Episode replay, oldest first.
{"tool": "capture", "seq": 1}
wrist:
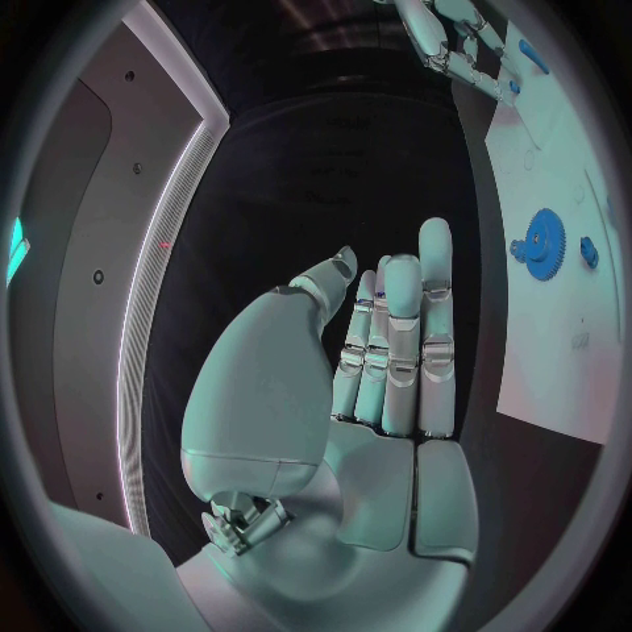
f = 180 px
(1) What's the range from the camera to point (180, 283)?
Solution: 97.0 cm
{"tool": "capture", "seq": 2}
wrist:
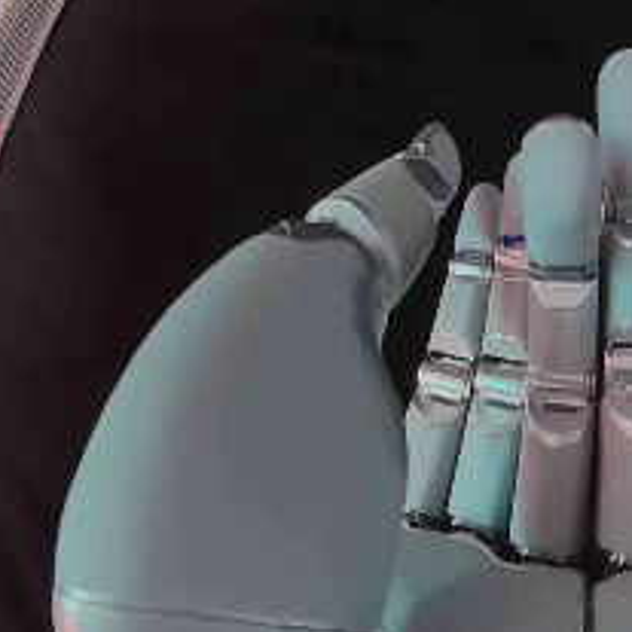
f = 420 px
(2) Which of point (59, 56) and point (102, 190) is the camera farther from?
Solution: point (59, 56)
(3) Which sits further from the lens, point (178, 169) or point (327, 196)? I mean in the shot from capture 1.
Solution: point (178, 169)
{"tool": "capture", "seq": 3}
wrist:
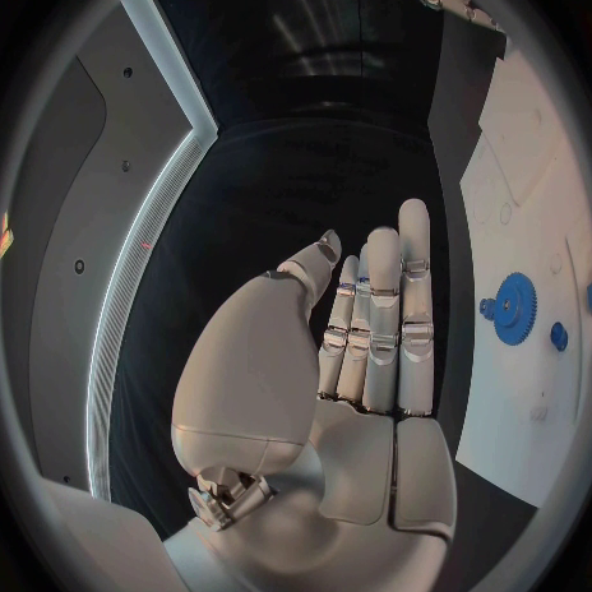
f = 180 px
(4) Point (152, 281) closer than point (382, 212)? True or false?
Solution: false
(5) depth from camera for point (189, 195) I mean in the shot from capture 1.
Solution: 106.5 cm
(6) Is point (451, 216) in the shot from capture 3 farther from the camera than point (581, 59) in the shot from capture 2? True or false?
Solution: false
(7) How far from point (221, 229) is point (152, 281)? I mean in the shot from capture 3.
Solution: 65.0 cm
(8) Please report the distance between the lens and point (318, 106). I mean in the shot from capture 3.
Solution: 92.4 cm
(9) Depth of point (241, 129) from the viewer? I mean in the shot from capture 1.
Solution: 106.9 cm
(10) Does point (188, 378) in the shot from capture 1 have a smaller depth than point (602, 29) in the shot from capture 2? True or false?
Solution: false
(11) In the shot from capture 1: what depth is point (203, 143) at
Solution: 104.2 cm
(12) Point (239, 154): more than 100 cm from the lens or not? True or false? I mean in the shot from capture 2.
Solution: false
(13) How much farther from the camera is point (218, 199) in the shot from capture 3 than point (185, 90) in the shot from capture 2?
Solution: 14.1 cm
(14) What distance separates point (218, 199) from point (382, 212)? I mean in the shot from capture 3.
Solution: 94.4 cm
